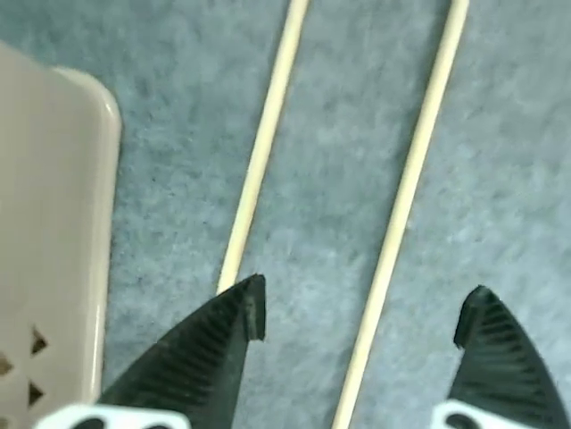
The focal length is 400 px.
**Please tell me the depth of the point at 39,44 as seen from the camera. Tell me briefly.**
The camera sees the point at 39,44 at a depth of 15.1 cm.

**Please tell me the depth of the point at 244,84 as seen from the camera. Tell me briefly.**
The camera sees the point at 244,84 at a depth of 15.1 cm.

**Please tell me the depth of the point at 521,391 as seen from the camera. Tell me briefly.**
The camera sees the point at 521,391 at a depth of 8.0 cm.

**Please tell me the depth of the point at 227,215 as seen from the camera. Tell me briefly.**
The camera sees the point at 227,215 at a depth of 15.1 cm.

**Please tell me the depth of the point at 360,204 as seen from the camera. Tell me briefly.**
The camera sees the point at 360,204 at a depth of 15.0 cm.

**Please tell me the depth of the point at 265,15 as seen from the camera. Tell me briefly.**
The camera sees the point at 265,15 at a depth of 15.1 cm.

